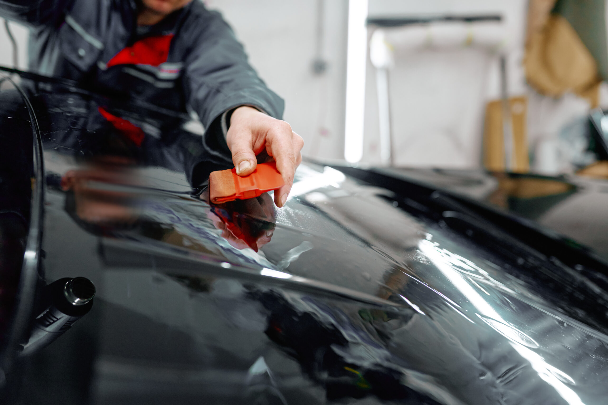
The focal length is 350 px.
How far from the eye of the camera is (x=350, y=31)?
217 centimetres

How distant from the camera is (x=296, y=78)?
204cm

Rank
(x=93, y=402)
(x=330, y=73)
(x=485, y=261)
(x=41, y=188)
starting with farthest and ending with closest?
1. (x=330, y=73)
2. (x=485, y=261)
3. (x=41, y=188)
4. (x=93, y=402)

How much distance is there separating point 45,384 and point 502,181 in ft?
2.99

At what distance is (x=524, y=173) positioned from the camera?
0.90 meters

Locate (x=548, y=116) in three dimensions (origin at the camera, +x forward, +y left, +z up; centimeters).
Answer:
(253, -175, 61)

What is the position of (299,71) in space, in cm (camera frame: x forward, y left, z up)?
(205, 3, 76)

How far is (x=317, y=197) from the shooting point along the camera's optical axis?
470mm

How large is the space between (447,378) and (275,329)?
0.13 meters

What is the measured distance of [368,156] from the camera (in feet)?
7.83

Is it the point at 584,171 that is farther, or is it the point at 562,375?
the point at 584,171

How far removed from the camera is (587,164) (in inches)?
74.8

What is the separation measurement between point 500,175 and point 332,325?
32.3 inches

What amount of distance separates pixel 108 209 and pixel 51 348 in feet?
0.35

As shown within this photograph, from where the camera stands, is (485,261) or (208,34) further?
(208,34)

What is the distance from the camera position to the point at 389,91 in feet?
7.39

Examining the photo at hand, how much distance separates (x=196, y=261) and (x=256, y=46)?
76.7 inches

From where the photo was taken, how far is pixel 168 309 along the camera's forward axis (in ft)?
0.87

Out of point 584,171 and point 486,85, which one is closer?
point 584,171

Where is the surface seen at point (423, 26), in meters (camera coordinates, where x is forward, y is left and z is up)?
(2.08, -0.70, 1.03)

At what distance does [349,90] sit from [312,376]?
213 cm

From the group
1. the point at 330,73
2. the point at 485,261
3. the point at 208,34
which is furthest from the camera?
the point at 330,73

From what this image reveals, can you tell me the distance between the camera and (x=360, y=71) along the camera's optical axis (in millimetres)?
2252
